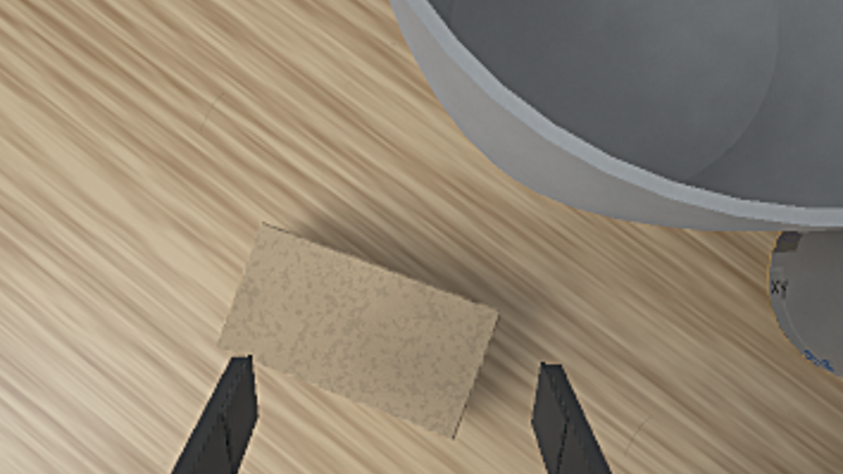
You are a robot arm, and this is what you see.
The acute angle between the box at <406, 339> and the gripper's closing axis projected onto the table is 19°.
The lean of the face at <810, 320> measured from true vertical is 0°.
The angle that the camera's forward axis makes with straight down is 5°.
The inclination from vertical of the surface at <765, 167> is 14°.
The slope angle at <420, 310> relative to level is 0°.
